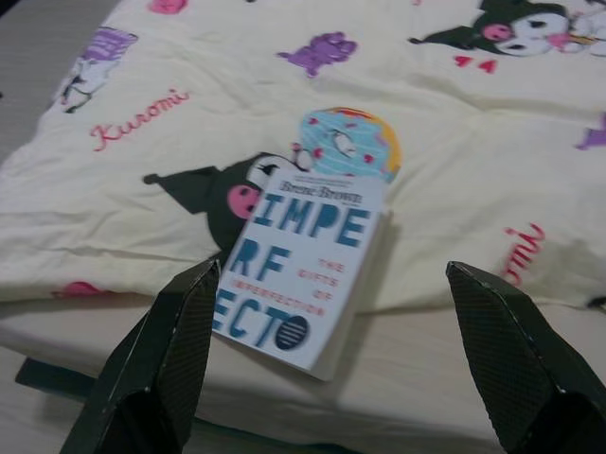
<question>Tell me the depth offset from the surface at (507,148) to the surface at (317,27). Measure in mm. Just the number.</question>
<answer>170</answer>
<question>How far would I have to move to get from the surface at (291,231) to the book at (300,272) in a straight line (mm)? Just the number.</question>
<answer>50</answer>
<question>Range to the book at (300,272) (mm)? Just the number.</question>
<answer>380</answer>
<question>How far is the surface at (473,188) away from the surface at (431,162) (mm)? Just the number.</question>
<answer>56</answer>
